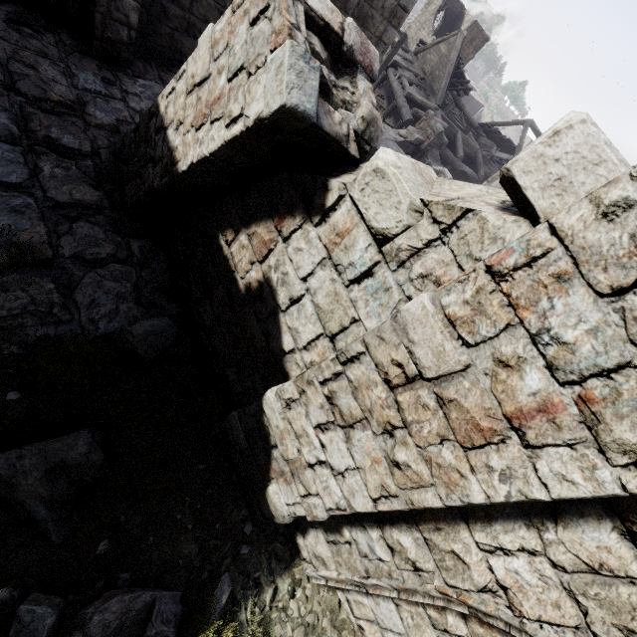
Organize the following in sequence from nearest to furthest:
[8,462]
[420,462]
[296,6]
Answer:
[420,462], [296,6], [8,462]

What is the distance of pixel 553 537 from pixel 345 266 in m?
2.40

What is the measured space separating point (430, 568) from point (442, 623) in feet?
2.86

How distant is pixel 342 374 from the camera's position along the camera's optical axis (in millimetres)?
2615

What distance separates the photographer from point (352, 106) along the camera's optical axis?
10.5ft

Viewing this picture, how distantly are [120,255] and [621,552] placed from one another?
20.8ft

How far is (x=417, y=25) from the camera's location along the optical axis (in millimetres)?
38531

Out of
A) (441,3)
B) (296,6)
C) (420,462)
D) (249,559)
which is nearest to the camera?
(420,462)

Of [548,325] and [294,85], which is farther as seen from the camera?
[294,85]

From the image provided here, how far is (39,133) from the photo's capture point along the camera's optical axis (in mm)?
5211

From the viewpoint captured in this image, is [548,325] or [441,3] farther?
[441,3]

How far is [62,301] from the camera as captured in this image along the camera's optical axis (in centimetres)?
433

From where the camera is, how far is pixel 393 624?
3.50 meters

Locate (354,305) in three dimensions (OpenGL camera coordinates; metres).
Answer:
(0.33, 0.12, -2.85)

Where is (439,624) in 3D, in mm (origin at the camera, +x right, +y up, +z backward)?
(1167, -2952, -3072)

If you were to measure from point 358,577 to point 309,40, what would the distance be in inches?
202

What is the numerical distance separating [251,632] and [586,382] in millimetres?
3974

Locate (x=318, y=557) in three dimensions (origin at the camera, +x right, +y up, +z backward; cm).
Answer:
(1, -287, -382)

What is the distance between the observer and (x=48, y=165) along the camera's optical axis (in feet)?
16.6

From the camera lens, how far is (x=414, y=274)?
7.91ft

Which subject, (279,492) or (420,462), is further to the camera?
(279,492)

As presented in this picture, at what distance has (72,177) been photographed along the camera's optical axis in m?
5.20

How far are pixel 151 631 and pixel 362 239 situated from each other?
12.7 ft
